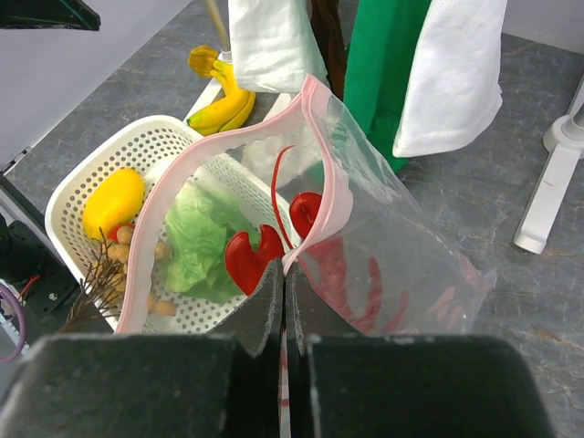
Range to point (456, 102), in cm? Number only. 23.4
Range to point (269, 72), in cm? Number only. 31.6
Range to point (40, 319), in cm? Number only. 51.6
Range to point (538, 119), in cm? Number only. 50.8
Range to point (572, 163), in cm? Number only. 44.9
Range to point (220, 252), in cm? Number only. 40.3
